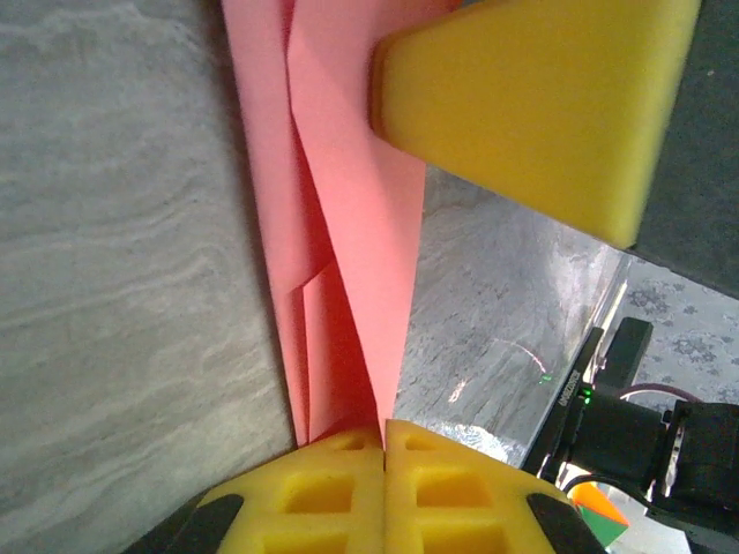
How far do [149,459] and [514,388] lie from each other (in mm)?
186

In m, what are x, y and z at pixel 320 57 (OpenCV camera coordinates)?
(-0.007, -0.030, 0.060)

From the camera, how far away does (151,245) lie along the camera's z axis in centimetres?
5.0

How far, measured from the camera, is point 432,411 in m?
0.13

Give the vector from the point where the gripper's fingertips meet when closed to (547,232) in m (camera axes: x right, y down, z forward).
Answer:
(0.073, -0.054, 0.101)

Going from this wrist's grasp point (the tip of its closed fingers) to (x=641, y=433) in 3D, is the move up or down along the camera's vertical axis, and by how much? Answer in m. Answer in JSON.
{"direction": "down", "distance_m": 0.077}

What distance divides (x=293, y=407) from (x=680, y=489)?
1.032 feet

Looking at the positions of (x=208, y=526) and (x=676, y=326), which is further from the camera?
(x=676, y=326)

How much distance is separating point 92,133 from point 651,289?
662 millimetres

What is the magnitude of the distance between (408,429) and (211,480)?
0.115 ft

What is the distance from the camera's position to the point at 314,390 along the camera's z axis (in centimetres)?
7.9

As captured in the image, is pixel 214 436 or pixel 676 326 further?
pixel 676 326

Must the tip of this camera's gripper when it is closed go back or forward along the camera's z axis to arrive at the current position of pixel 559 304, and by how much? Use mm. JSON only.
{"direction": "forward", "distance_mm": 162}

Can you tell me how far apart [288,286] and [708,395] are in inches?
28.56

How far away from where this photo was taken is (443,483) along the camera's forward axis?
71 millimetres

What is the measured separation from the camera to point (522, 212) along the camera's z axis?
0.16 metres

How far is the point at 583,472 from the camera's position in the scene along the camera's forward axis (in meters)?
0.36

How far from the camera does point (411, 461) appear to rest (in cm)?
7.2

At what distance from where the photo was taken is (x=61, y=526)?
1.94 inches

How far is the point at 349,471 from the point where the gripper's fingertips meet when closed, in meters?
0.02

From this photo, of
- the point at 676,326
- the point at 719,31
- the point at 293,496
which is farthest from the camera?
the point at 676,326

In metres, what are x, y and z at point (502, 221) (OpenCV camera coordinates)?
(0.041, -0.018, 0.144)

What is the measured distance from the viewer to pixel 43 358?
4.4 centimetres

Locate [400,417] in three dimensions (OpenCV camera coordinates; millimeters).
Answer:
(6, 36, 116)

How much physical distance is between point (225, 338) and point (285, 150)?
0.03 m

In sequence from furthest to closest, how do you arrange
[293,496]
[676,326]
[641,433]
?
[676,326], [641,433], [293,496]
